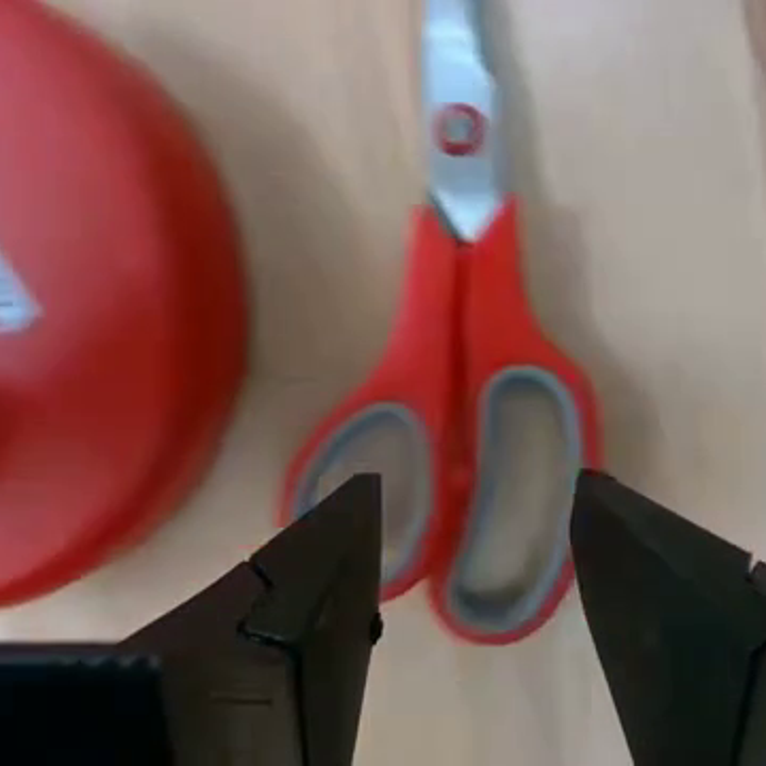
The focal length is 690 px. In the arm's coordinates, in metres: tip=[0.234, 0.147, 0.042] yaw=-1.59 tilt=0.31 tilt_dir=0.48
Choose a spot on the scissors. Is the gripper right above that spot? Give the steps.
Scissors: pixel (471, 352)
Where the gripper would land: (503, 457)
Offset right in the image ≈ -0.006 m
Offset up in the image ≈ 0.024 m
Image right, in the arm's axes = (cos(yaw), sin(yaw)) = (cos(-1.59), sin(-1.59)) = (-0.019, -1.000)
Image up, in the arm's axes = (-sin(yaw), cos(yaw)) = (1.000, -0.019)
Move = offset right × image right + offset up × image up = -0.006 × (-0.019, -1.000) + 0.024 × (1.000, -0.019) = (0.024, 0.006) m
New position = tip + move = (0.234, 0.147) + (0.024, 0.006) = (0.258, 0.153) m
Distance to move = √(0.024² + 0.006²) = 0.025 m
Lined up (within 0.02 m)? 0.025 ≥ 0.02, so no
